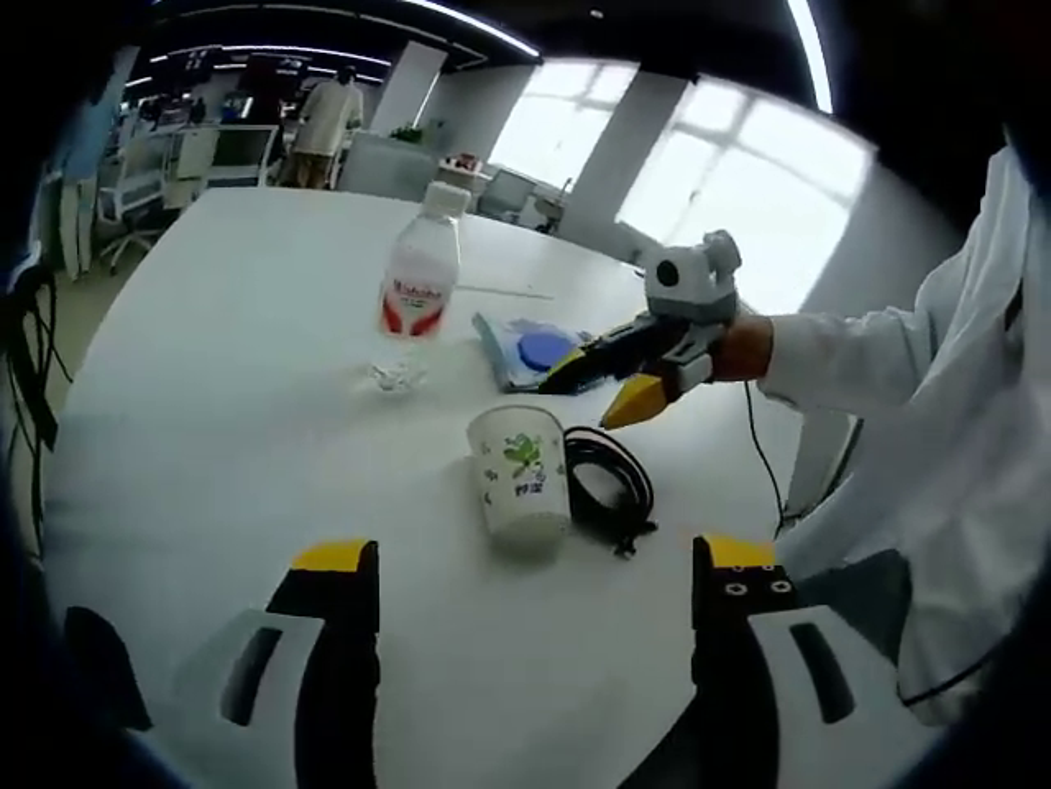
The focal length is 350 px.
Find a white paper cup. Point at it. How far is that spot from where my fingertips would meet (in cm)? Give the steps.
Where the fingertips would meet: at (529, 525), depth: about 12.4 cm
White paper cup: at (516, 439), depth: about 22.2 cm
Forward = object depth - fingertip depth = 22.2 - 12.4 = 9.8 cm
Right of the fingertips: about -1.0 cm
Down from the fingertips: about -2.0 cm
Distance = sqrt(forward^2 + right^2 + down^2) = sqrt(9.8^2 + (-1.0)^2 + (-2.0)^2) = 10.1 cm
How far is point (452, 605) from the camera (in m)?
0.170
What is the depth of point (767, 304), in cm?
200.1
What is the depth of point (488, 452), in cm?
22.1
